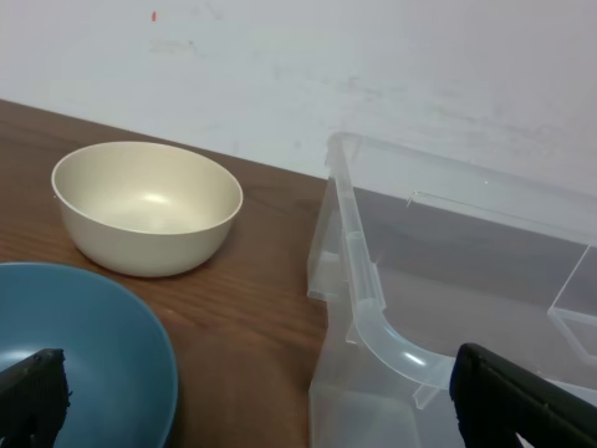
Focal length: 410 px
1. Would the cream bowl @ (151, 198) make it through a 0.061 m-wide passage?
No
